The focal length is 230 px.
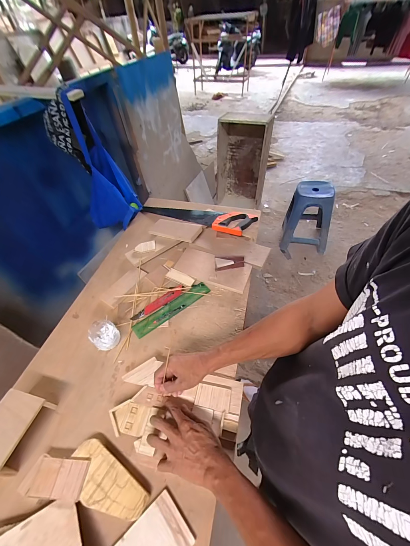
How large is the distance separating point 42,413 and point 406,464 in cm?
65.0

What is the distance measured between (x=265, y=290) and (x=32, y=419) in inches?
56.75

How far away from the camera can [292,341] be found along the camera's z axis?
0.410 meters

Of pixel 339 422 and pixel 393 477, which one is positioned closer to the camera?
pixel 393 477

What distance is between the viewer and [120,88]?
1.002 m

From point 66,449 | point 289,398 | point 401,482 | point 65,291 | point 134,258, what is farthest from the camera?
point 65,291

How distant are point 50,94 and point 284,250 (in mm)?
1677

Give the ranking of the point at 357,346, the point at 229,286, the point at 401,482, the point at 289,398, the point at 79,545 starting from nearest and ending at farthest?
1. the point at 401,482
2. the point at 357,346
3. the point at 289,398
4. the point at 79,545
5. the point at 229,286

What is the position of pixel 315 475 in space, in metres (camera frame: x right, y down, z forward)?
(0.114, 0.209, 0.239)

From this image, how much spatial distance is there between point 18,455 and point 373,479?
625mm

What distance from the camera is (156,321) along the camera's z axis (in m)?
0.662

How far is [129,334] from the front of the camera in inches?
25.41

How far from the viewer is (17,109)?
0.695 metres

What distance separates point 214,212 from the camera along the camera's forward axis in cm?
93.7

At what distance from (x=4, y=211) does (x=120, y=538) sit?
37.03 inches

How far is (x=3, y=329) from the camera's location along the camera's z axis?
734mm

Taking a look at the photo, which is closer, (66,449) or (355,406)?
(355,406)

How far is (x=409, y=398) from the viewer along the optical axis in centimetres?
17.9

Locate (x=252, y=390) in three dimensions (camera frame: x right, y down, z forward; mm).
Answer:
(249, 616, 1222)

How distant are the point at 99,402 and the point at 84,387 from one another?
56mm

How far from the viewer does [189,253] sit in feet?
2.704

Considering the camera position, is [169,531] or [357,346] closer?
[357,346]

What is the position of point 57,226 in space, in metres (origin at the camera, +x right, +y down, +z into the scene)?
(-0.601, -0.189, 0.946)
